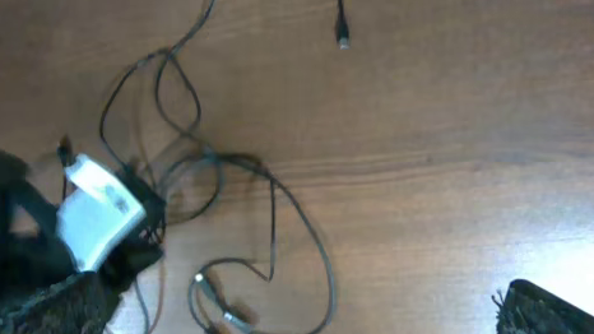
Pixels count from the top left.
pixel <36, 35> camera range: 0.479 m
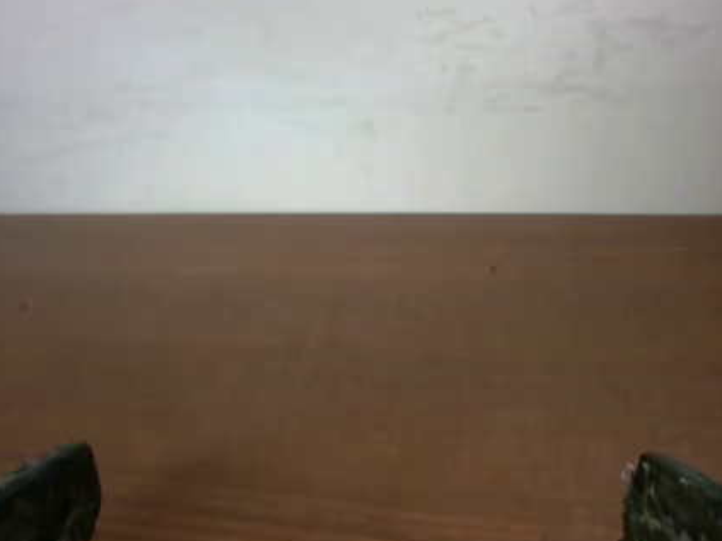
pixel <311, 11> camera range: 0.544 m
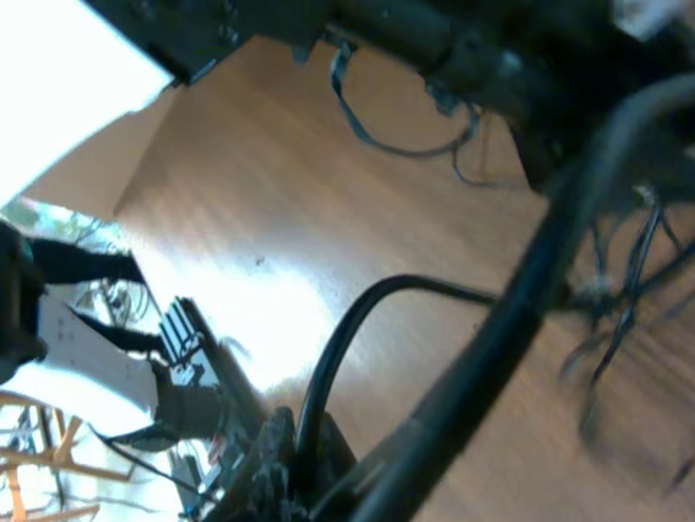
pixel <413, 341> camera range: 0.465 m
